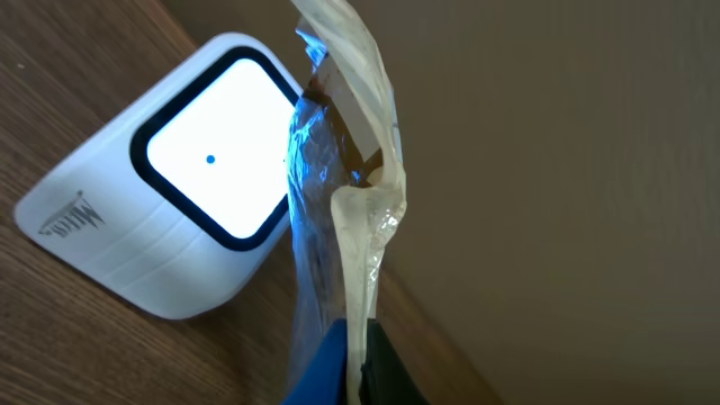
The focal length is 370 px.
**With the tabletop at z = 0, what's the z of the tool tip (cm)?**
15.1 centimetres

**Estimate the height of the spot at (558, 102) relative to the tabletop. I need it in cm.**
19.7 centimetres

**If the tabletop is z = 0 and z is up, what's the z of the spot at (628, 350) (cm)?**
18.1 centimetres

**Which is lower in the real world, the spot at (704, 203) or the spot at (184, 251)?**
the spot at (184, 251)

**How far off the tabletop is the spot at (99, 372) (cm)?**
0.0 centimetres

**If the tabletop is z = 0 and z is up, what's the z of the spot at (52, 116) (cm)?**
0.0 centimetres

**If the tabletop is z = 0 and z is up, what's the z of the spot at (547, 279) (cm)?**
14.1 centimetres

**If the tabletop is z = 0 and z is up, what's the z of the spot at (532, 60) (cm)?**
19.2 centimetres

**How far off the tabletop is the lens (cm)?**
21.4 centimetres

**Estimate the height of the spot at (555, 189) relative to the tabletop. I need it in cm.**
17.6 centimetres

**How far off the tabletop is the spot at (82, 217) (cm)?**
4.5 centimetres

